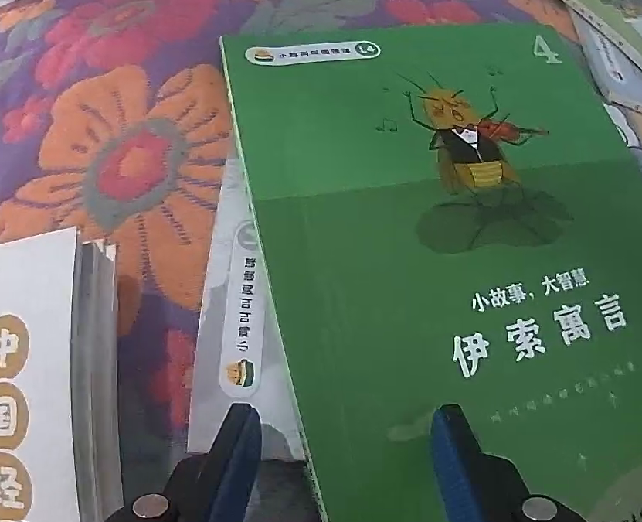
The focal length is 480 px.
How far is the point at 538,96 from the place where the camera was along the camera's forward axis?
0.180 metres

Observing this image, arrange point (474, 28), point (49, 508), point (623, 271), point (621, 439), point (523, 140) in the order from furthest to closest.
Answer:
1. point (474, 28)
2. point (523, 140)
3. point (623, 271)
4. point (621, 439)
5. point (49, 508)

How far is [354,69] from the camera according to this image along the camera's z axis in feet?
0.582

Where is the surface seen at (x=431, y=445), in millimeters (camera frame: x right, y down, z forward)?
(29, 48, 115)

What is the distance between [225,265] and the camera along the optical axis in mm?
144

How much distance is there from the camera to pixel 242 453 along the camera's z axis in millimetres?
98

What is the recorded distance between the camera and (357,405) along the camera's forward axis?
0.124 meters

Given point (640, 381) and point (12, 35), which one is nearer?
point (640, 381)

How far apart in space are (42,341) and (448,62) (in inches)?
7.09

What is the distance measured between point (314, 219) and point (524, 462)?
0.097 metres

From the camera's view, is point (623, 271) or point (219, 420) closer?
point (219, 420)

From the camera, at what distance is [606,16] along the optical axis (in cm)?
22.1

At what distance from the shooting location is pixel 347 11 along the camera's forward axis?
0.208m

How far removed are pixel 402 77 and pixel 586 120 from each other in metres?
0.083

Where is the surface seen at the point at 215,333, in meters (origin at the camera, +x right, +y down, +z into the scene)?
(-0.031, 0.021, 0.135)

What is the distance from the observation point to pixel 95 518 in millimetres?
90

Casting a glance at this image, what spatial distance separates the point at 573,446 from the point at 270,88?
160 millimetres

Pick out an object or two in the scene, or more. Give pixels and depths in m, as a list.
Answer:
- green book [462, 274]: 0.142 m
- flowered cloth [99, 151]: 0.164 m
